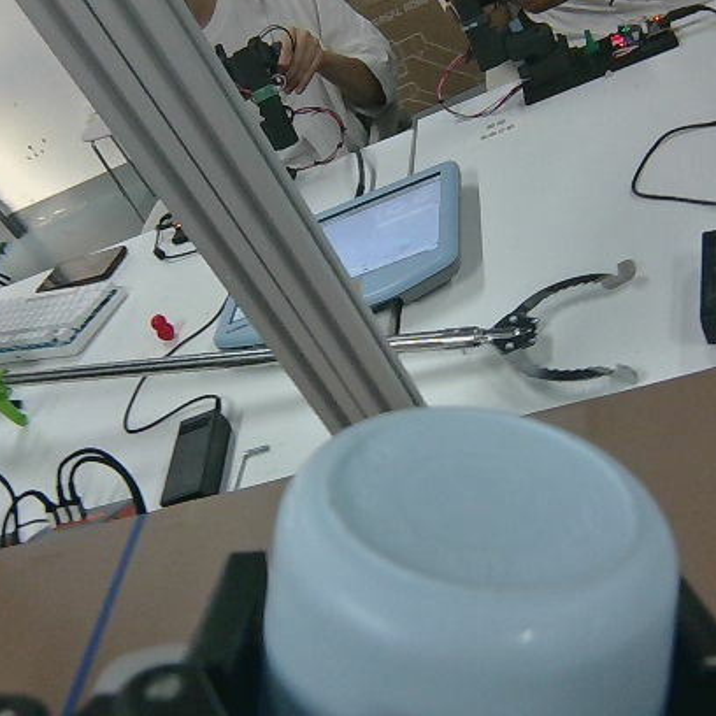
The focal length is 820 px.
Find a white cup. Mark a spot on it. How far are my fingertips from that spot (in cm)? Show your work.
Where the fingertips would meet: pixel (442, 588), depth ≈ 16.0 cm
White cup: pixel (471, 565), depth ≈ 10.8 cm
Ahead = object depth - fingertip depth = 10.8 - 16.0 = -5.2 cm
Right of the fingertips ≈ 0.0 cm
Down from the fingertips ≈ -2.2 cm
Distance = sqrt(ahead^2 + right^2 + down^2) = sqrt((-5.2)^2 + 0.0^2 + (-2.2)^2) = 5.6 cm
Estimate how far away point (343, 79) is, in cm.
140.8
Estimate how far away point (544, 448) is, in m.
0.131
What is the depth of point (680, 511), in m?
0.459
